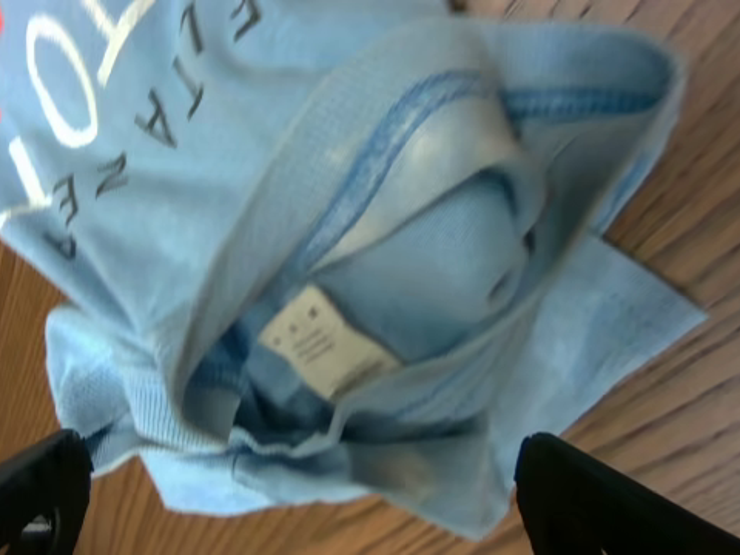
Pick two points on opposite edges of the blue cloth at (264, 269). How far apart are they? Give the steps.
True size ≈ 17.8 cm
Opposite edges: (37, 269), (642, 269)
Apparent size = 642 − 37 = 605 px
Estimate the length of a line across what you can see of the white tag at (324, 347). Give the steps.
True size ≈ 2.8 cm
Opposite edges: (283, 310), (363, 382)
Apparent size = √((363 − 283)² + (382 − 310)²) = 108 px
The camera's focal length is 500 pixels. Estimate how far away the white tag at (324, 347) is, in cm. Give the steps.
Distance from the camera = focal length × true size / apparent size = 500 × 2.8 / 108 = 13.0 cm
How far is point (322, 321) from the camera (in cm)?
12.5
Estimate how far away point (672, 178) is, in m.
0.12
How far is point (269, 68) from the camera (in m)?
0.11
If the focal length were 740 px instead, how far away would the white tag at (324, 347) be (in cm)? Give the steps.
Distance from the camera = focal length × true size / apparent size = 740 × 2.8 / 108 = 19.2 cm
